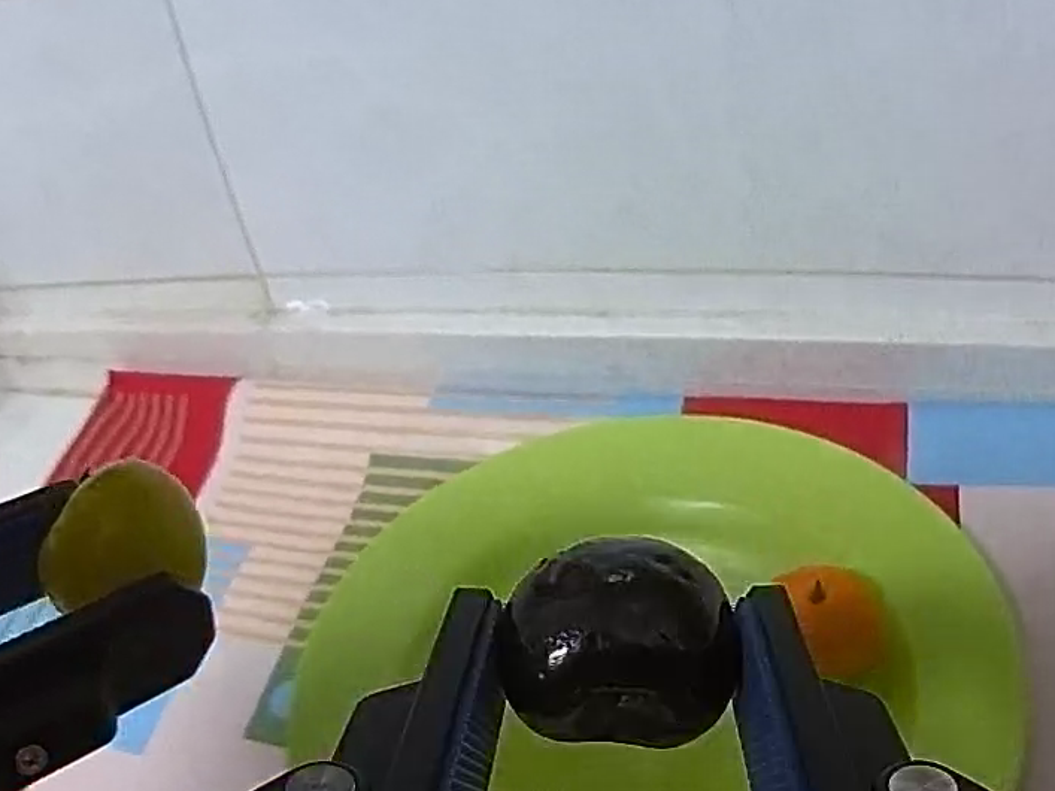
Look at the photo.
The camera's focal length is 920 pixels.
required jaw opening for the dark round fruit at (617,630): 3.0 cm
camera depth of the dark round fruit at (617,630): 10.9 cm
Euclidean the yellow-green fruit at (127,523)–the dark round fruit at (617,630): 8.3 cm
